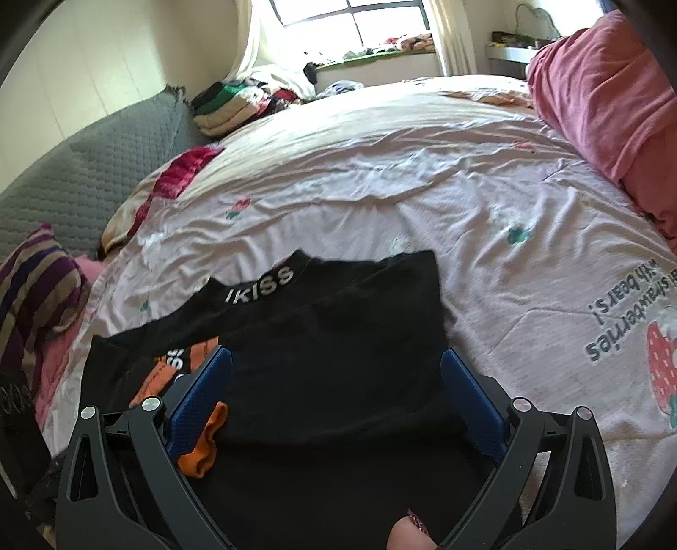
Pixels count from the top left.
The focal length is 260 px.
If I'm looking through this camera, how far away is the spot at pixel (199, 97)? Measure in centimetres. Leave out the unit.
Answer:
137.0
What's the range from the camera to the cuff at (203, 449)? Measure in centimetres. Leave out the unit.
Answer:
16.1
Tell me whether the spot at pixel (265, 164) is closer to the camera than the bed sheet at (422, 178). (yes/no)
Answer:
no
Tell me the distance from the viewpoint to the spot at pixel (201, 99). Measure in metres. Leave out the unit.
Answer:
1.375
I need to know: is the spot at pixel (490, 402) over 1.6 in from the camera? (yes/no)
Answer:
yes
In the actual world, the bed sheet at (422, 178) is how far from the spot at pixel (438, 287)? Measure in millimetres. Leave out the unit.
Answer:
229
